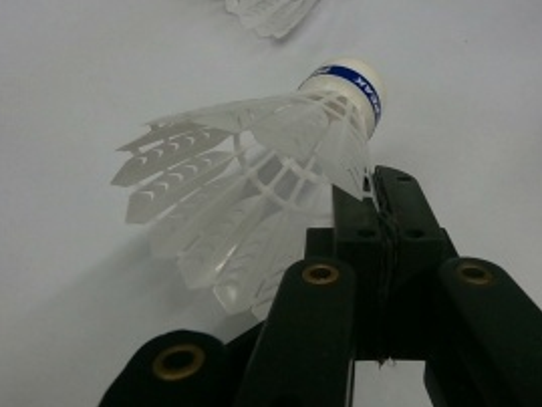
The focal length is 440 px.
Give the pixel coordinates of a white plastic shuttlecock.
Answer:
(254, 164)

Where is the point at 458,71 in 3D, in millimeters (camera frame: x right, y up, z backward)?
(89, 63, -196)

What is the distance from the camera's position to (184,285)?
0.153m

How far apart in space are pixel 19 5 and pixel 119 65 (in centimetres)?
7.4

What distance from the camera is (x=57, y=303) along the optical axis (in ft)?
0.505

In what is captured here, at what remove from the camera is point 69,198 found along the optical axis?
17.5 centimetres

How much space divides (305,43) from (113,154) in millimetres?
102

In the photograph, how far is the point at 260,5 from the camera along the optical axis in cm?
22.4

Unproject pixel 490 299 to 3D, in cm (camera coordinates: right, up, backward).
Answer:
(3.3, -1.5, -6.3)

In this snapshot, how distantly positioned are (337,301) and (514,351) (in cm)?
2.5

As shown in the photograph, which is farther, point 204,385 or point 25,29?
point 25,29

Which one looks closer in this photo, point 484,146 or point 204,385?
point 204,385

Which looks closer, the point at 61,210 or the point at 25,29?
the point at 61,210

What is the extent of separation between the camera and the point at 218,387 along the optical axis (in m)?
0.057

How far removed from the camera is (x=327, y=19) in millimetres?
220

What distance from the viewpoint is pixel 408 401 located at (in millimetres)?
129

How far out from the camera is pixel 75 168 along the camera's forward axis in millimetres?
182

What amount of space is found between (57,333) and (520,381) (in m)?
0.141
